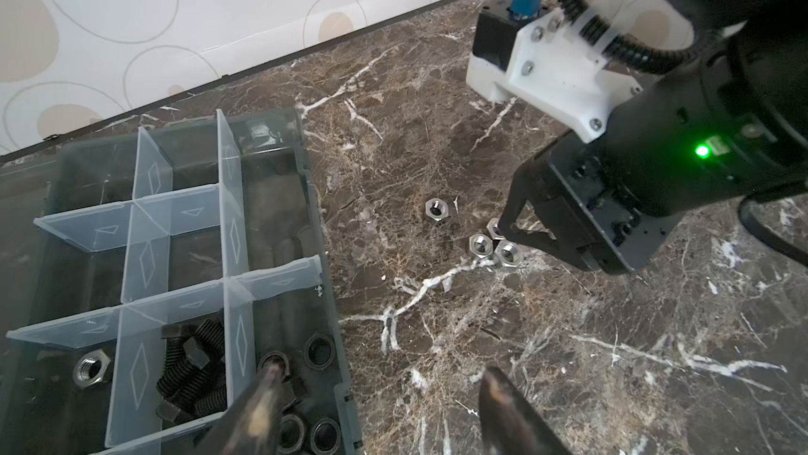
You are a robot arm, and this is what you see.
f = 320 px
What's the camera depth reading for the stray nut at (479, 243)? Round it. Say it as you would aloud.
twenty-nine centimetres
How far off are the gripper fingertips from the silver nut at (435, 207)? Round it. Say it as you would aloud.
twenty-two centimetres
